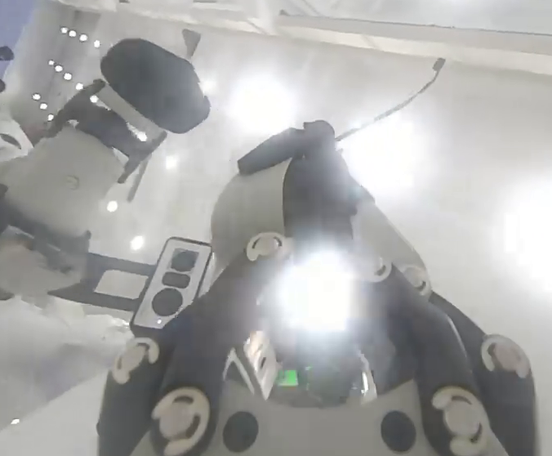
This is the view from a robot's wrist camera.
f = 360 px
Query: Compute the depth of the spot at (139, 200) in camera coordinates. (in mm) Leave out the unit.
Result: 6309
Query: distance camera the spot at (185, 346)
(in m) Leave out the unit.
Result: 0.082
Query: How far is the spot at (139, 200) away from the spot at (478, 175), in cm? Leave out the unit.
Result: 516.4
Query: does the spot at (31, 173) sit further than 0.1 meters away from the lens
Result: Yep
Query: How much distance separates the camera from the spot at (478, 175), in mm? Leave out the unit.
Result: 4145
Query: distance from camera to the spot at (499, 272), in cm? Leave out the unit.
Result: 415.8
